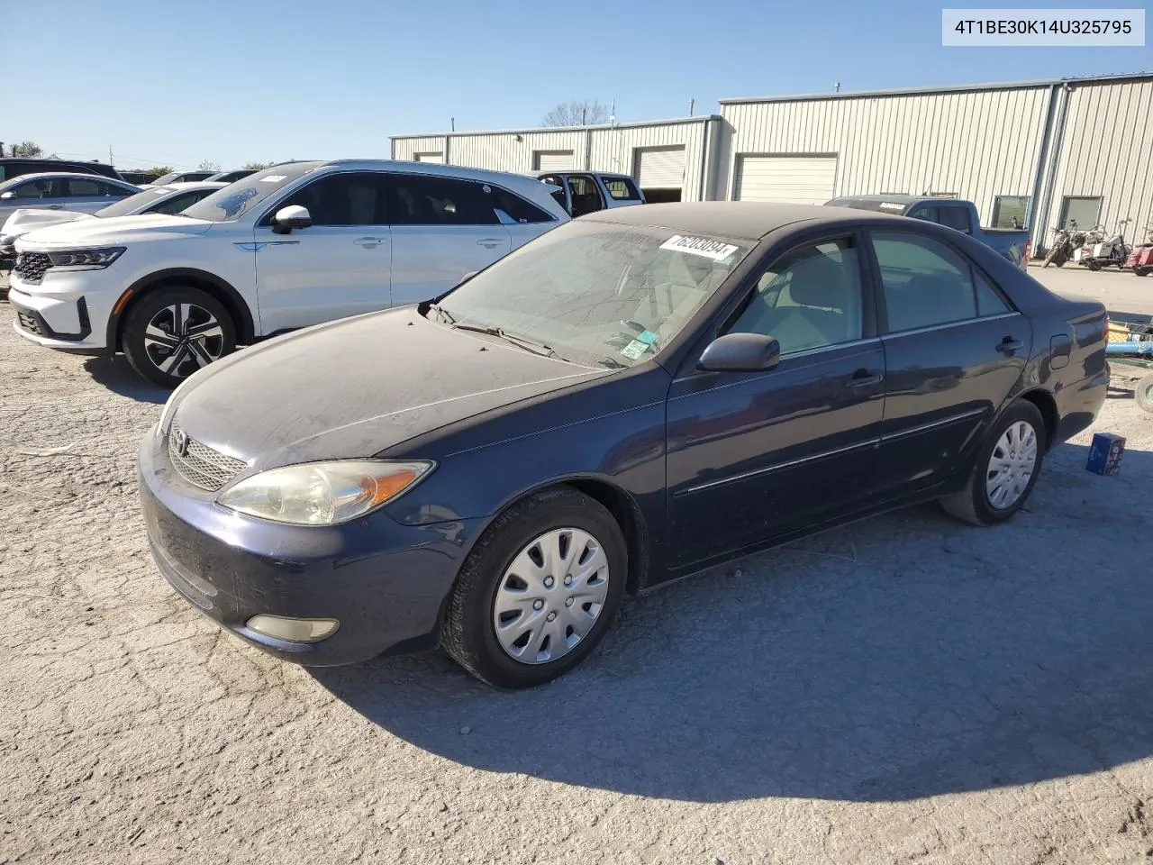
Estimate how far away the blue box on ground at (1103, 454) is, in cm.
539.8
